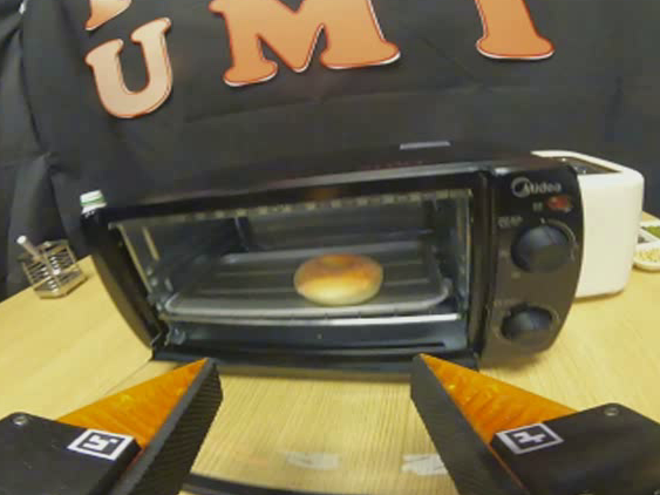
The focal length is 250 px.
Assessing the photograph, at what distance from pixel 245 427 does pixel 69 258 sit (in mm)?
555

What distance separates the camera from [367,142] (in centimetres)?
69.0

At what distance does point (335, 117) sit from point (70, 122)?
2.777ft

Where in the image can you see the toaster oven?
[340, 265]

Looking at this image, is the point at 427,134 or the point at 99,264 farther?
the point at 427,134

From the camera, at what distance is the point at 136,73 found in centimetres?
47.1

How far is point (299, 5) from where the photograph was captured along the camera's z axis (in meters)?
0.470

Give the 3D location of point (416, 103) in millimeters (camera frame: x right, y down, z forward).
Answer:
(275, -406, 632)

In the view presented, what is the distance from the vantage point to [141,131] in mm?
570

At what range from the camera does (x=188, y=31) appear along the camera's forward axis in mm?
462

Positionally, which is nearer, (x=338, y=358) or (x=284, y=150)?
(x=338, y=358)

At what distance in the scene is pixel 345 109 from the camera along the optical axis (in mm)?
643

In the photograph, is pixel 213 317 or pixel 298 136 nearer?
pixel 213 317

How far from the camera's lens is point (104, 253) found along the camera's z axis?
253 millimetres

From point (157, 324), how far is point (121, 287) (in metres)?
0.087

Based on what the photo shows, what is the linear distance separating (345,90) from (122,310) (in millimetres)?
742

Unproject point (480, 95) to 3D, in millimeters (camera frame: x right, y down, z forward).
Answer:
(509, -449, 615)

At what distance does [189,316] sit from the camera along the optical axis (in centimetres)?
33.4
